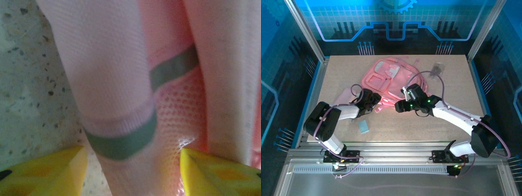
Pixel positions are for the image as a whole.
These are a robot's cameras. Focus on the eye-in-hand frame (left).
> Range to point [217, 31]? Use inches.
~2.6 in
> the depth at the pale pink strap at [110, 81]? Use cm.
~6.6 cm
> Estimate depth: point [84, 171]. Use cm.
~9.1 cm
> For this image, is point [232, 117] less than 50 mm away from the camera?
Nope
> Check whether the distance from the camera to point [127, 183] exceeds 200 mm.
Nope
